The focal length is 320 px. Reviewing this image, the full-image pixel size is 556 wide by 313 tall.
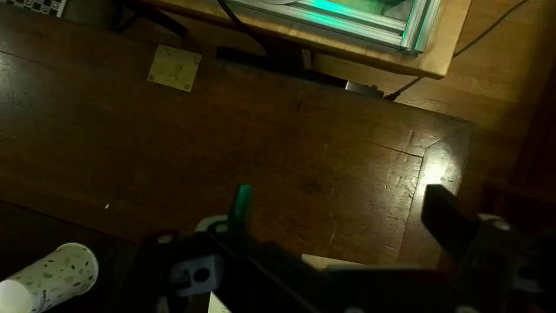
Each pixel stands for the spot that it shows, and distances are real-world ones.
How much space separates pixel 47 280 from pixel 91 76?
0.324 metres

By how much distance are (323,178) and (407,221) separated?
142mm

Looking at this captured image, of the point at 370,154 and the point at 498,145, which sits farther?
the point at 498,145

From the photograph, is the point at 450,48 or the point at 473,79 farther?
the point at 473,79

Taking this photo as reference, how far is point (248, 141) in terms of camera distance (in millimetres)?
509

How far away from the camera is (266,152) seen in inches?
19.91

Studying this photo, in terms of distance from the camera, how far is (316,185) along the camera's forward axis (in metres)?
0.498

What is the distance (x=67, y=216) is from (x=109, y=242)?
0.287 feet

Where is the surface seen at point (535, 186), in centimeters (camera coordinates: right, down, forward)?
(82.0, 9.0, 102.5)

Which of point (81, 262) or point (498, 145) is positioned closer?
point (81, 262)

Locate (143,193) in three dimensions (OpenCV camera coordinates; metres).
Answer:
(-0.226, 0.058, 0.527)

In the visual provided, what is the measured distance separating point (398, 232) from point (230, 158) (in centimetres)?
28.6

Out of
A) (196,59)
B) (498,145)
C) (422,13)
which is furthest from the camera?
(498,145)

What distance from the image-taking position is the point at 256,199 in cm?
50.7

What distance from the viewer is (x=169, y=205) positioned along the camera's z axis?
52.2 cm

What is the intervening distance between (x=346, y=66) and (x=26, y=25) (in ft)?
3.253

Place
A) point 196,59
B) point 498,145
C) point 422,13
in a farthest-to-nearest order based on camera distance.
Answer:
point 498,145 > point 196,59 > point 422,13

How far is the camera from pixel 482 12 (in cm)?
117.1

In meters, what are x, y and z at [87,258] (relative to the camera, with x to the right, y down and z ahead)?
(-0.316, 0.164, 0.523)

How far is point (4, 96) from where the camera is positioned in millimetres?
560

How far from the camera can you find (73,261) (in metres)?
0.501

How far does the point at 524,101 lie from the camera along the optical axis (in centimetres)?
115.7

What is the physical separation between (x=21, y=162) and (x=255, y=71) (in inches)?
17.26
